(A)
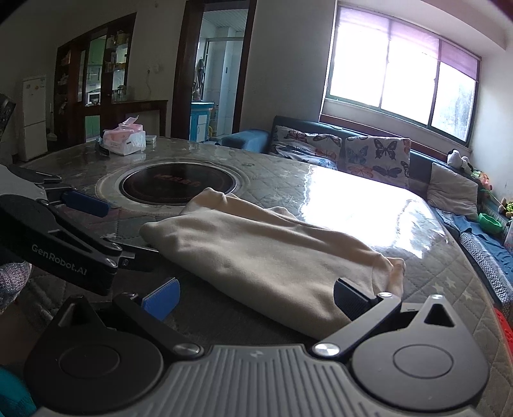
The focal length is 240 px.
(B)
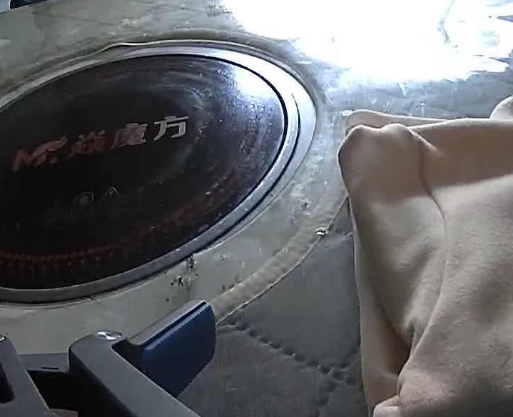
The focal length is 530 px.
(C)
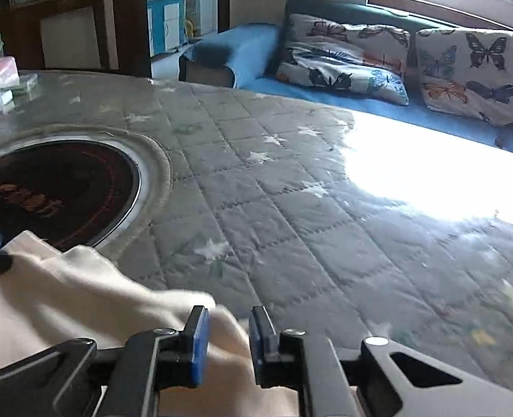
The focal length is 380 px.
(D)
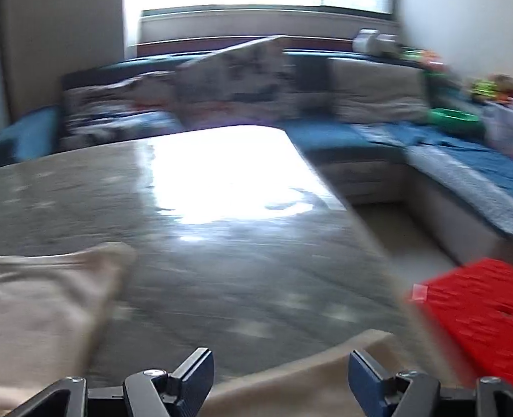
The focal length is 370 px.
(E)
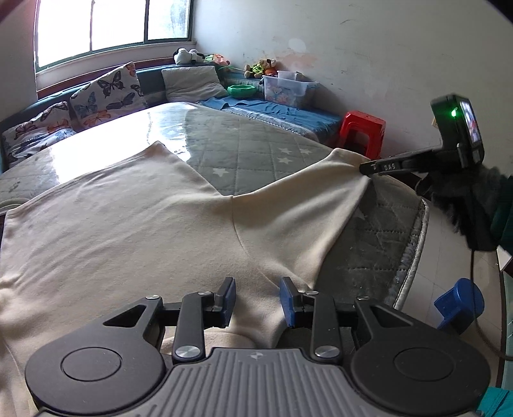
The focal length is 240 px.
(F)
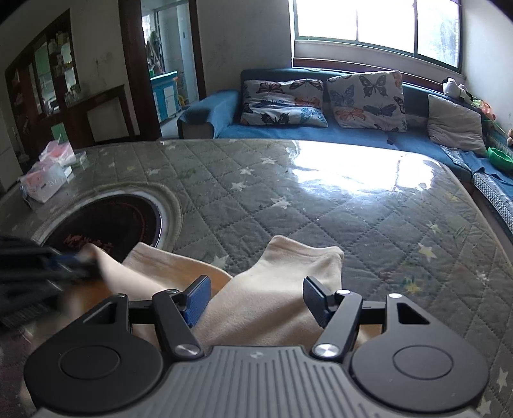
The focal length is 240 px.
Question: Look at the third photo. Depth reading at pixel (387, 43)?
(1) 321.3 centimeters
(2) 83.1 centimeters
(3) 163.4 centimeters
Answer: 3

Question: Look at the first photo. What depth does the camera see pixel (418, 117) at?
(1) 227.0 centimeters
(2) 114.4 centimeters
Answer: 1

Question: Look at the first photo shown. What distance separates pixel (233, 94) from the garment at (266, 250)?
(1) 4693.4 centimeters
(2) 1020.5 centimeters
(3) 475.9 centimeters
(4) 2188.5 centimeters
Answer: 3

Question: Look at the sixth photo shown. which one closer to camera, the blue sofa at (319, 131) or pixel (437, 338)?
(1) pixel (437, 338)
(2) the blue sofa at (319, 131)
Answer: 1

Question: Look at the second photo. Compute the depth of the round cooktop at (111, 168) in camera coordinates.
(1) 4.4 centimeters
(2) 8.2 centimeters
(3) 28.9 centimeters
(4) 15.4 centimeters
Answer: 3

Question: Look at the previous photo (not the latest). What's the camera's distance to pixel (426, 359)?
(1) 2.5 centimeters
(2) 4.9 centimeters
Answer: 2

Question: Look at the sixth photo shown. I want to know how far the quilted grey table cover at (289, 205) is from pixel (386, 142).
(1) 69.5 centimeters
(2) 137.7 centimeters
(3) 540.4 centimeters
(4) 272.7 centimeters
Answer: 2

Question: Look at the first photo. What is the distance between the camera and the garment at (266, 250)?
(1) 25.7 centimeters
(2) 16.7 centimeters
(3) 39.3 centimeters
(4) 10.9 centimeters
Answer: 1

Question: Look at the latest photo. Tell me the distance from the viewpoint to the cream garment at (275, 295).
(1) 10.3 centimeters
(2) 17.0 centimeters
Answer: 2

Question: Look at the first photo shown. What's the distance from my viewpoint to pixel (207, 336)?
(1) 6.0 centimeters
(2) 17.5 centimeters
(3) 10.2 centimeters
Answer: 2

